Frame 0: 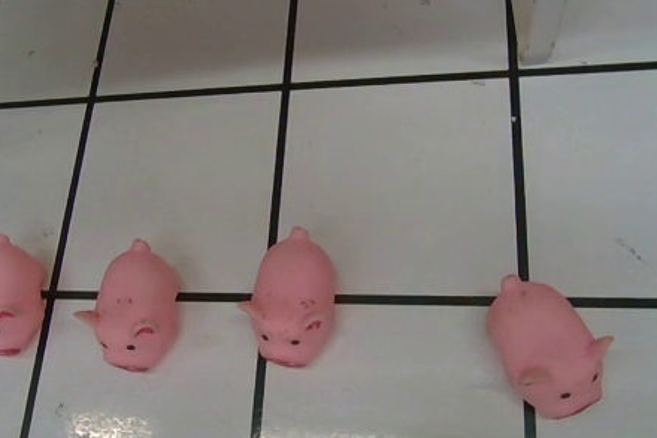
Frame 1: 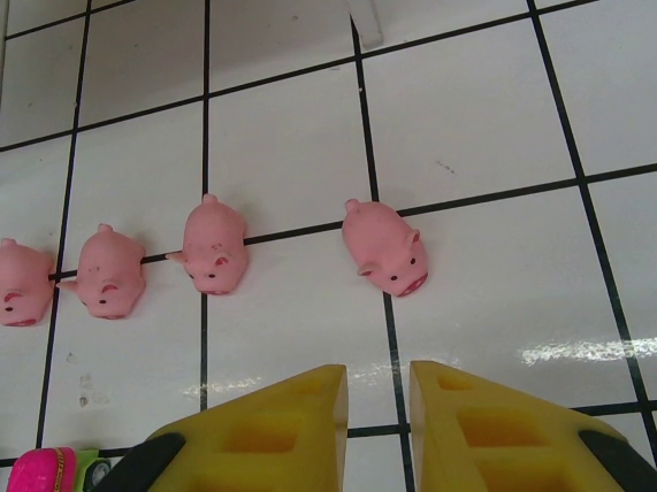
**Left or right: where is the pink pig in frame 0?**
Left.

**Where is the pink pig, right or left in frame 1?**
Left.

